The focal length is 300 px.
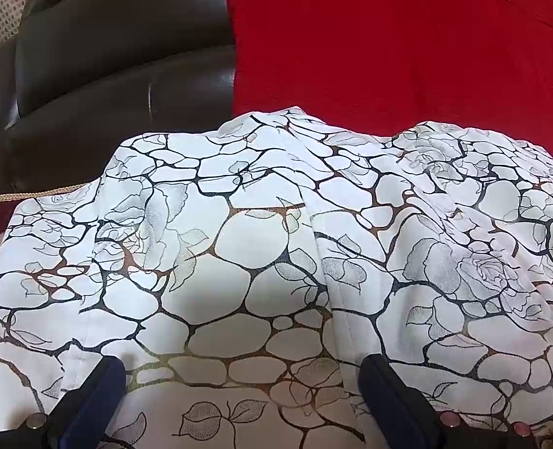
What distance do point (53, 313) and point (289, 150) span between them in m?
0.173

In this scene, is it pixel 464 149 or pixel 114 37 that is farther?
pixel 114 37

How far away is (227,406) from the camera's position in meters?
0.099

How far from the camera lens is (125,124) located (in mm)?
356

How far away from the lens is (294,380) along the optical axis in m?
0.108

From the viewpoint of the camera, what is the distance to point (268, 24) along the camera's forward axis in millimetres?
317

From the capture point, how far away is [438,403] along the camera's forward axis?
0.090 m

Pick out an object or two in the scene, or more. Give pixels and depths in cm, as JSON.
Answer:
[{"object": "white garment", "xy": [265, 272], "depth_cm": 14.1}]

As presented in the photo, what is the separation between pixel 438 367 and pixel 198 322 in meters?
0.112

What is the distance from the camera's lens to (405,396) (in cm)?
7.7

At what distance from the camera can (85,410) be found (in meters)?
0.062

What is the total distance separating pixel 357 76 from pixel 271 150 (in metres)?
0.212

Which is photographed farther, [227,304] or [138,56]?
[138,56]

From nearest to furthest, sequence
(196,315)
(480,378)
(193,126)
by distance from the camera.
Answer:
(480,378) < (196,315) < (193,126)

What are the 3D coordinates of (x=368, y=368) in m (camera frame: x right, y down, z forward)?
(0.036, 0.052, 0.098)

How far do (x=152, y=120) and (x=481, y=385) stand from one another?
41.2 cm

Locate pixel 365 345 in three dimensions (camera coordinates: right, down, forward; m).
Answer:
(0.040, 0.050, 0.117)

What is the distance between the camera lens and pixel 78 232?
18.3 cm
